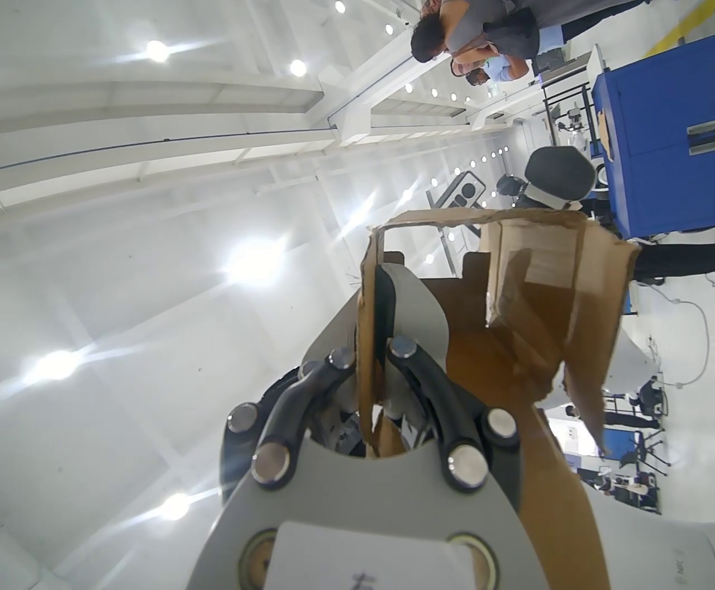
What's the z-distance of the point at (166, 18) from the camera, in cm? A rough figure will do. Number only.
291
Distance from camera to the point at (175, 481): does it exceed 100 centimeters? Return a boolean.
true
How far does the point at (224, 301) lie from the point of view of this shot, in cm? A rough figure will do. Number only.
362
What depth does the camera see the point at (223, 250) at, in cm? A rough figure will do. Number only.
369
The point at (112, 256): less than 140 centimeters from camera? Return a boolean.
false
